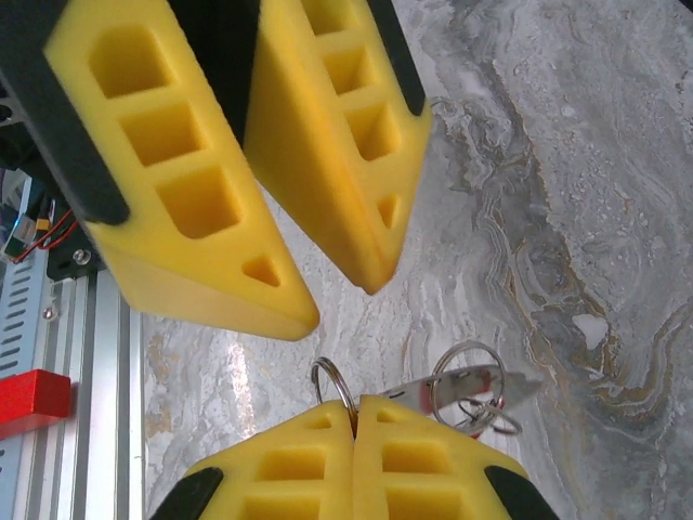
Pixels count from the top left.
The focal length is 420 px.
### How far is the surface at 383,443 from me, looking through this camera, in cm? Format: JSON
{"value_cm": 7.1}

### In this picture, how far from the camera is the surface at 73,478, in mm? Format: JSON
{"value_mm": 272}

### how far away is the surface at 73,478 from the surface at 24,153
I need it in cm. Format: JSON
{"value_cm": 23.2}

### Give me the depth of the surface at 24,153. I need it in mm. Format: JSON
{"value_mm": 309}

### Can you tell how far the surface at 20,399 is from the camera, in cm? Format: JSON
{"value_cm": 26.9}

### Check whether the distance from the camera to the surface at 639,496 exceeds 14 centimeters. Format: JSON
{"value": true}

